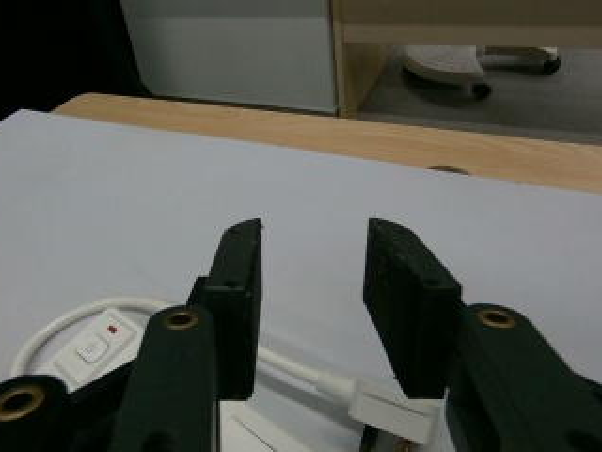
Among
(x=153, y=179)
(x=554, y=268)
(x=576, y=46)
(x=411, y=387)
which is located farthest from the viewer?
(x=576, y=46)

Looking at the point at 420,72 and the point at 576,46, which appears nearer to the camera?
the point at 576,46

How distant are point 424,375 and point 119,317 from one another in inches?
7.76

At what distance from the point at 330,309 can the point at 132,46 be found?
1637 millimetres

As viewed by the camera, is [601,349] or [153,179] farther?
[153,179]

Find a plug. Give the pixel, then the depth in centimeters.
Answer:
(390, 411), 16.8 centimeters

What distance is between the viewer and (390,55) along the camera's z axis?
1.92 meters

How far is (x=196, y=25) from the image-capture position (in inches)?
56.37

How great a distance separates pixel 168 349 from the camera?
0.06 meters

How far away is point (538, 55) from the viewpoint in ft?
5.55

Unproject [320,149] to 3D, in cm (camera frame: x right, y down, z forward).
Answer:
(1.9, -7.6, 41.3)

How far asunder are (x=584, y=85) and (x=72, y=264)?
1.86 metres

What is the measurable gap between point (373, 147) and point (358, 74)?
1.26 m

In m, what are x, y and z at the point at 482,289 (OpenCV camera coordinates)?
(0.107, 0.037, 0.248)

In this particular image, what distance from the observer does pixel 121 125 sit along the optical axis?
1.531 ft

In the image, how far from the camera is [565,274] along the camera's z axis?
0.819 feet

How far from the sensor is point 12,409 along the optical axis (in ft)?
0.17

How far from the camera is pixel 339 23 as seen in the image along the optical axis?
131.0 centimetres
